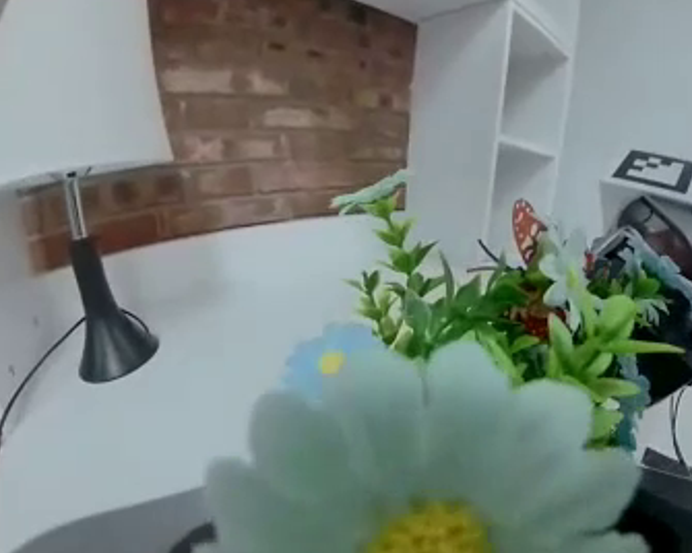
Can you tell me whether the brick wall at pixel (279, 73) or the surface at (364, 180) is closer to the camera? Answer: brick wall at pixel (279, 73)
distance from camera to the surface at (255, 192)? Measure in centimetres. Just the number. Answer: 62.4
Give me the depth of the surface at (203, 331). Measure in centimetres. Just the number. Answer: 39.6
how far past the surface at (222, 339) is the surface at (222, 89), depth-wise
Measure in centimetres. Just the number. Answer: 15.9
Please compare the surface at (509, 190) and the surface at (474, 50) and say which is nearer to the camera. Answer: surface at (474, 50)
